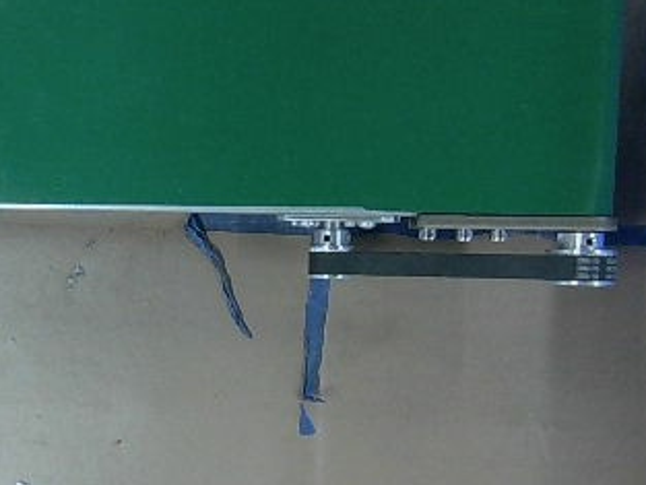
[request] Need depth of the surface at x=426, y=143 from the camera. Report lengths in millimetres.
[reply] 396 mm
[request] How far does the camera sit from the surface at x=11, y=244? Report lengths in millimetres.
[reply] 455 mm
[request] Is the separation between the surface at x=440, y=469 and the camera under 200 mm?
[reply] no
[request] does the surface at x=17, y=106 sit further than 960 mm away from the lens
[reply] no
[request] i need the depth for the surface at x=62, y=118
Report lengths in millimetres.
[reply] 388 mm
[request] Could you estimate how far the surface at x=323, y=479 is from the camera? Report lengths in millimetres.
[reply] 463 mm
[request] distance from camera to the surface at x=630, y=91? Report lengths in millimetres.
[reply] 471 mm
